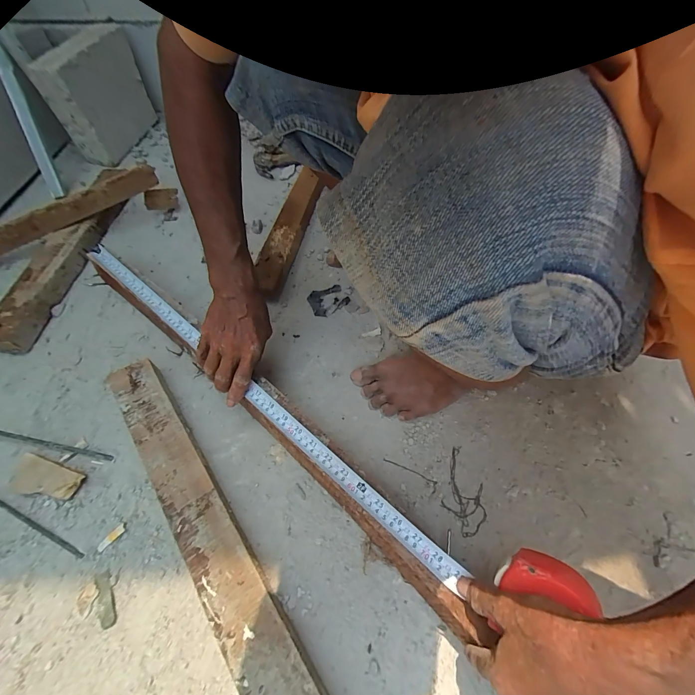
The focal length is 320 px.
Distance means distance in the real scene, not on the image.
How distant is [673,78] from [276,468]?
46.7 cm

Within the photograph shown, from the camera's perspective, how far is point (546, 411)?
1.590ft

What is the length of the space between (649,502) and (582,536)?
110 millimetres

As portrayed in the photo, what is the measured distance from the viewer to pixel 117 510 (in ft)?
1.364

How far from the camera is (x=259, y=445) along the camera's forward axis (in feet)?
1.501

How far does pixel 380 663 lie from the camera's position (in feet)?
1.110

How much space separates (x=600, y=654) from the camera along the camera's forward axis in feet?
0.667

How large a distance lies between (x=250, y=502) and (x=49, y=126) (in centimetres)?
105.6

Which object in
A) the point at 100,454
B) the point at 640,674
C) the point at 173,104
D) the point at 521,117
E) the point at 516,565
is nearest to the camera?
the point at 521,117

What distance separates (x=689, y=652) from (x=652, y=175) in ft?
0.844

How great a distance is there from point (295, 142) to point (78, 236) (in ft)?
1.955

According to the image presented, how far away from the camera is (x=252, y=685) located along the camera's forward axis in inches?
11.91

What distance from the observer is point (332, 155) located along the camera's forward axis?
319 mm

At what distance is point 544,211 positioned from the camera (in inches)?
4.45

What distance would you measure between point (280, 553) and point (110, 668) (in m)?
0.198

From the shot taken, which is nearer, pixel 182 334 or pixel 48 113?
pixel 182 334

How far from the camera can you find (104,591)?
370mm

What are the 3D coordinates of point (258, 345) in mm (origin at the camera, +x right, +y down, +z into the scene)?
(-114, -2, 410)

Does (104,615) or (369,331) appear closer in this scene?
(104,615)

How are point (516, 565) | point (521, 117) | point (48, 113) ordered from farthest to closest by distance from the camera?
point (48, 113) > point (516, 565) > point (521, 117)

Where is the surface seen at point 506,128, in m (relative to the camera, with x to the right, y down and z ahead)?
(0.055, -0.076, 0.111)

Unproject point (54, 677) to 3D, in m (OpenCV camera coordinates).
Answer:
(-0.309, 0.348, 0.338)

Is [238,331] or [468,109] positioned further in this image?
[238,331]
